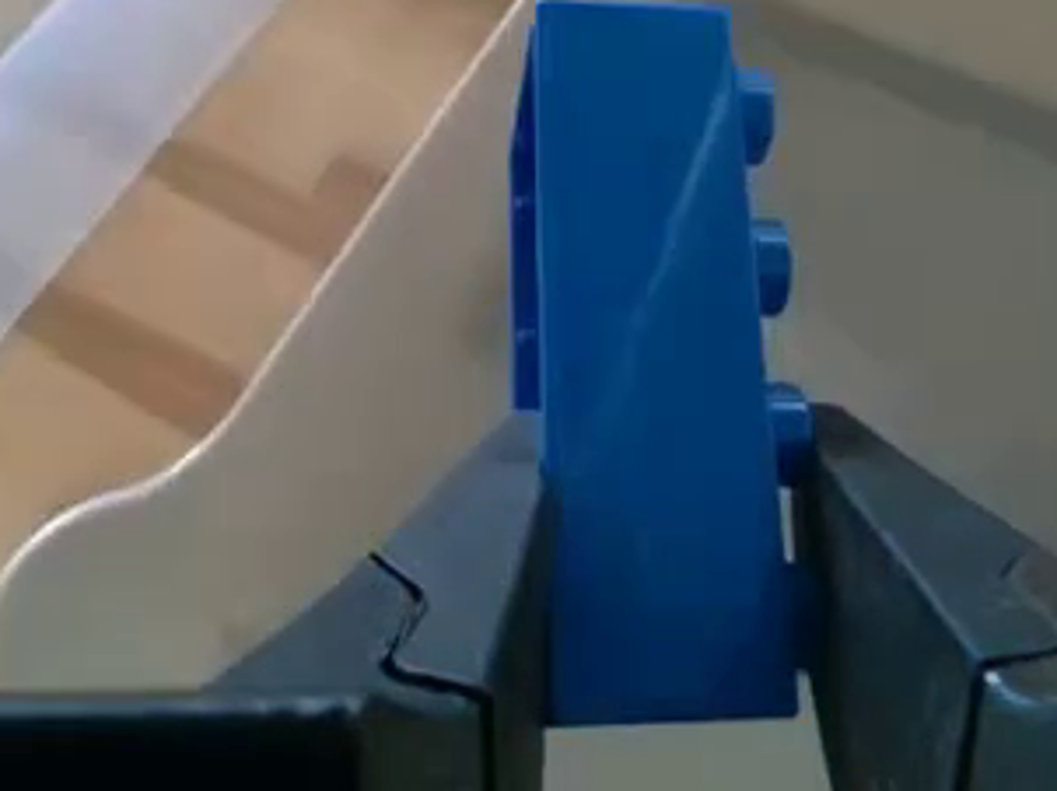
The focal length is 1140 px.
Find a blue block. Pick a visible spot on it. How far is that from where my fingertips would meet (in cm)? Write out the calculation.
Where the fingertips would meet: pixel (667, 460), depth ≈ 10.9 cm
Blue block: pixel (649, 274), depth ≈ 9.9 cm
Ahead = object depth - fingertip depth = 9.9 - 10.9 = -1.0 cm
Right of the fingertips ≈ -0.3 cm
Down from the fingertips ≈ -1.8 cm
Total distance = √(ahead² + right² + down²) = √((-1.0)² + (-0.3)² + (-1.8)²) = 2.1 cm
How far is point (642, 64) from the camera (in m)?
0.107
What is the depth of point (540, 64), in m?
0.106
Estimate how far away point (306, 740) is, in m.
0.036
